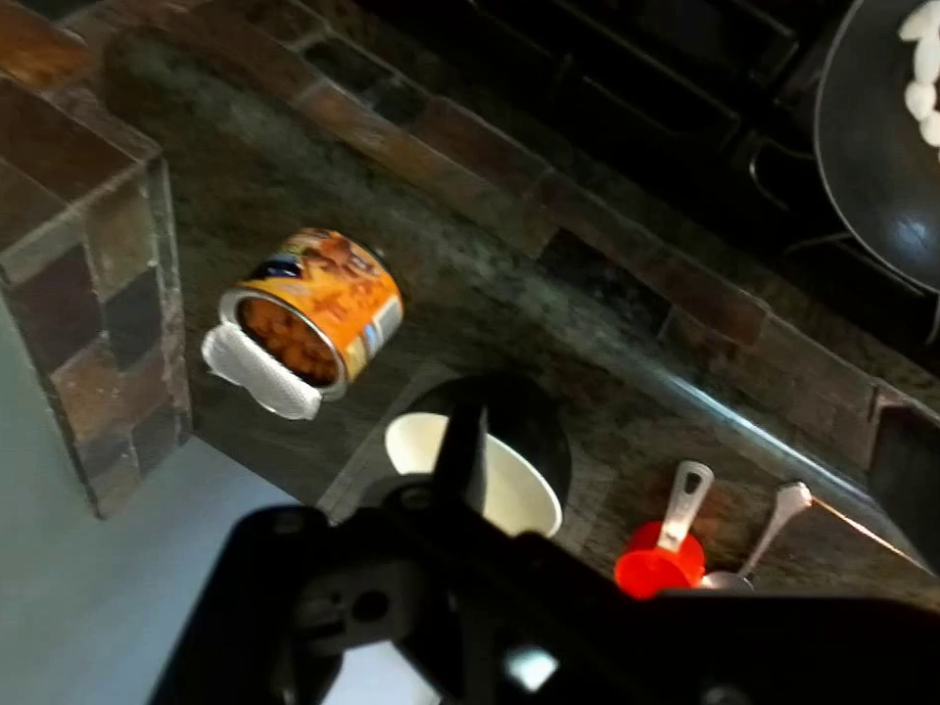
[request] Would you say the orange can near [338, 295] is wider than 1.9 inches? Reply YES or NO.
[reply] YES
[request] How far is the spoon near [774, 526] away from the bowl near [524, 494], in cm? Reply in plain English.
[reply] As the crow flies, the spoon near [774, 526] to the bowl near [524, 494] is 15.1 centimetres.
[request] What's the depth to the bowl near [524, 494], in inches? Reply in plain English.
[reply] Relative to the camera, the bowl near [524, 494] sits at a depth of 16.8 inches.
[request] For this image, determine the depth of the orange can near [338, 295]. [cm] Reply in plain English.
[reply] Relative to the camera, the orange can near [338, 295] sits at a depth of 39.5 centimetres.
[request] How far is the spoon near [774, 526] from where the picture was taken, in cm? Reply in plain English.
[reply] The spoon near [774, 526] appears at a camera distance of 43.2 centimetres.
